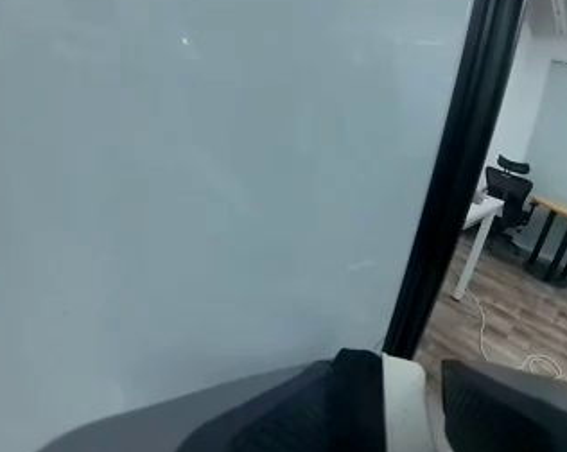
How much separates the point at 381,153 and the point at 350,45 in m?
0.040

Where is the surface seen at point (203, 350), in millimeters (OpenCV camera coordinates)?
(-25, 36, 80)

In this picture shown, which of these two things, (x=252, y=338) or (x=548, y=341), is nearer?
(x=252, y=338)

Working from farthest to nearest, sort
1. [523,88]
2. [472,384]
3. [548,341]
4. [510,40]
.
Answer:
[523,88]
[548,341]
[510,40]
[472,384]

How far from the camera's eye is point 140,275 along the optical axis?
0.203ft

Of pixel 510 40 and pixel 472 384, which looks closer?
pixel 472 384

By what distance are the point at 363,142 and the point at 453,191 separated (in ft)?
0.249

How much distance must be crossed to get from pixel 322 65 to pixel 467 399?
0.347 ft

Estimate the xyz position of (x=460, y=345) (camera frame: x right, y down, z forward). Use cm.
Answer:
(96.1, 70.7, 124.0)

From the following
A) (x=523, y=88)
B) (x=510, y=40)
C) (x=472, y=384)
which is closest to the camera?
(x=472, y=384)

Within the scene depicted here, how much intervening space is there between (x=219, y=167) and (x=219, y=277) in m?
0.029

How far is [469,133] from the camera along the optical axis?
0.365 feet

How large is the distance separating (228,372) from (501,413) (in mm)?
84

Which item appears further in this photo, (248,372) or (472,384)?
(248,372)

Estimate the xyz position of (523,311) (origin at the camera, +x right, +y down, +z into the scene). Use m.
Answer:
(1.690, 0.655, 1.406)

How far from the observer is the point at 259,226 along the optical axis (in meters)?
0.076

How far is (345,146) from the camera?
82mm

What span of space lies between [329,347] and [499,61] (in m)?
0.170

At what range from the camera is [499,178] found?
1981 mm

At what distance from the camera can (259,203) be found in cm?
7.3

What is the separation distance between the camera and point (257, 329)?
9.0 centimetres

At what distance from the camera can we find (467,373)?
0.217 feet

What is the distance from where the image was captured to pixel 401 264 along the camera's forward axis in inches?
5.41
